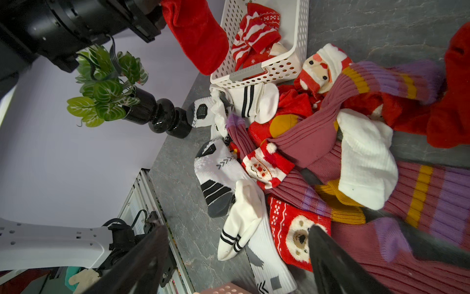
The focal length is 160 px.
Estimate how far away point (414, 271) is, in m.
0.185
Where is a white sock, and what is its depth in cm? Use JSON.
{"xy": [369, 172], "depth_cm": 20.8}
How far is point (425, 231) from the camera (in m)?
0.192
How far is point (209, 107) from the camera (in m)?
0.487
